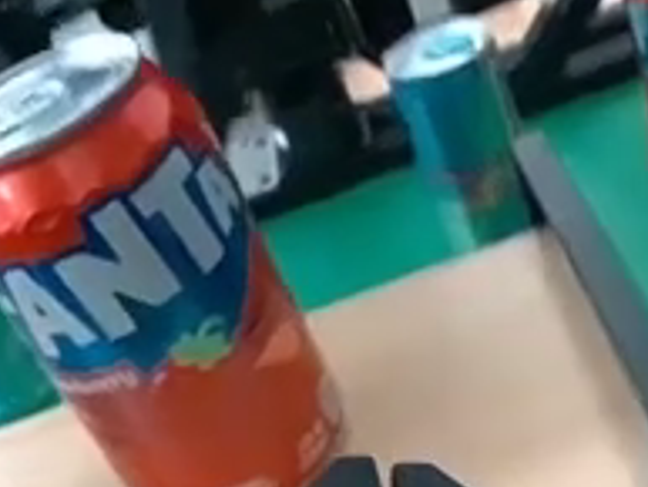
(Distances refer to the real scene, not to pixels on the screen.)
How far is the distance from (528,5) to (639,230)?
0.315 metres

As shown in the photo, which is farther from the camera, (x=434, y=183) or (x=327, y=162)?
(x=327, y=162)

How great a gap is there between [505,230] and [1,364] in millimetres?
299

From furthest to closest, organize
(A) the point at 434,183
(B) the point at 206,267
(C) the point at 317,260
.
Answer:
1. (C) the point at 317,260
2. (A) the point at 434,183
3. (B) the point at 206,267

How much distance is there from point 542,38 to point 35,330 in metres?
0.505

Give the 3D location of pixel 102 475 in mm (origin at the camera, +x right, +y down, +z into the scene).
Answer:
(-68, 71, 327)

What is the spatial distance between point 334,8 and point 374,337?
1.219 ft

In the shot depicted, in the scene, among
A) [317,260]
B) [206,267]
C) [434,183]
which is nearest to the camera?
[206,267]

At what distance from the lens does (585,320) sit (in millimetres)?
306

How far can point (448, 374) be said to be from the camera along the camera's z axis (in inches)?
12.19

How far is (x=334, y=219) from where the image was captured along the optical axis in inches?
27.24

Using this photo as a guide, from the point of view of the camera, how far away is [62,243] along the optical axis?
236 millimetres

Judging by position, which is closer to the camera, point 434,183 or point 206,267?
point 206,267

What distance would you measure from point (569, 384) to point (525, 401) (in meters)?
0.012

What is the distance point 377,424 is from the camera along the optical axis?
0.303 meters

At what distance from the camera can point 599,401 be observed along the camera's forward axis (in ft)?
0.919

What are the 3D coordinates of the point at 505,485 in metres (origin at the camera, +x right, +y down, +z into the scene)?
(0.045, 0.060, 0.267)

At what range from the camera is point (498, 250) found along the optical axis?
1.141 feet

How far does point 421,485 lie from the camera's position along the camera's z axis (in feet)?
0.319

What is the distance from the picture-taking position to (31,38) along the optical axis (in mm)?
333

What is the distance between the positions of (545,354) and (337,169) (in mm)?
427

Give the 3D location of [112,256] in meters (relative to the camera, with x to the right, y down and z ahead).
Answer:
(-0.047, 0.003, 0.239)
